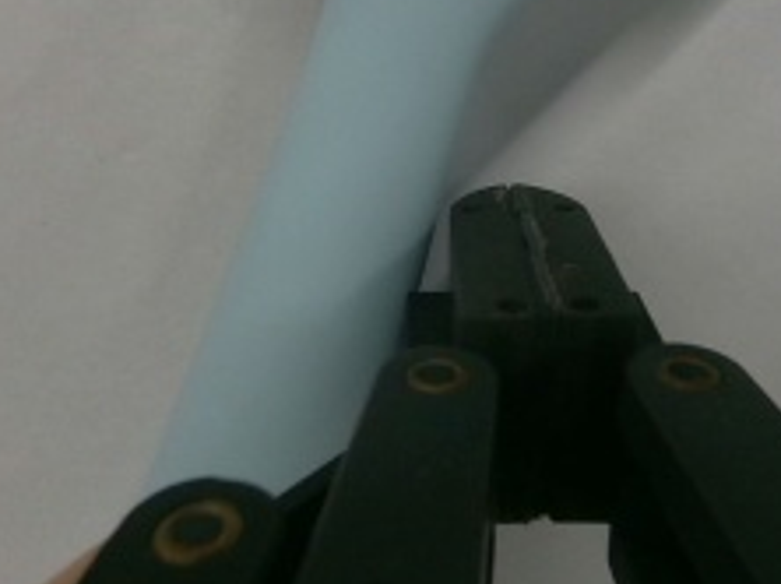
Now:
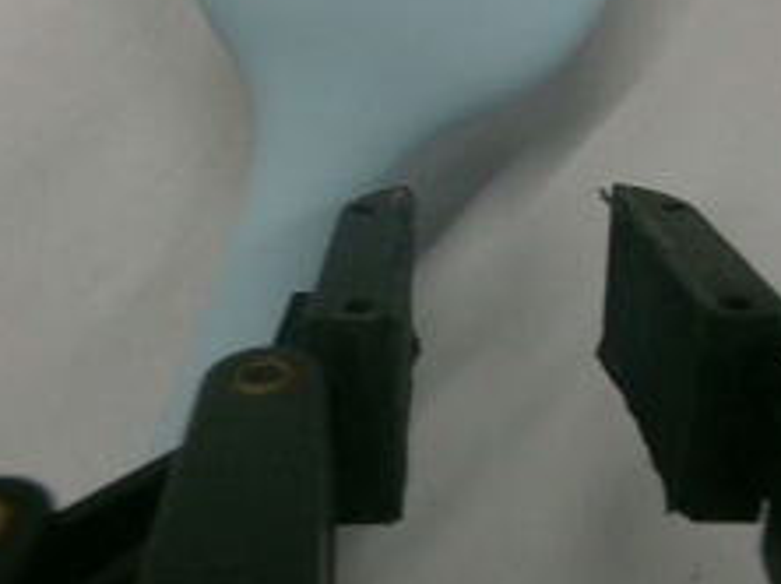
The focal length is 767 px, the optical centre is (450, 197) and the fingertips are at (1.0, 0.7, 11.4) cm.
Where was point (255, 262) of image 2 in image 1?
[322, 146]
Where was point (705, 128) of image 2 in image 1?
out of view
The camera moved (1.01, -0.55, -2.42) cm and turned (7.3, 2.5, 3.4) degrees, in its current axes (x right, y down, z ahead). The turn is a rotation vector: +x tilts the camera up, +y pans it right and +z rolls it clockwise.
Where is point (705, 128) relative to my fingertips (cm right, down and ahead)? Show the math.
Same point in image 1: out of view, so can't triangulate
Depth by eye ≈ 15.2 cm
Right of the camera = (x - centre x) * depth / focal length = (705 - 450) * 15.2 / 767 = 5.1 cm
Down from the camera = (y - centre y) * depth / focal length = (128 - 197) * 15.2 / 767 = -1.4 cm
From the fingertips = (right, down, depth) - fingertips = (5.1, -1.4, 15.2) - (1.0, 0.7, 11.4) = (4.1, -2.1, 3.8) cm
Would closing now pinch that exact spot? no
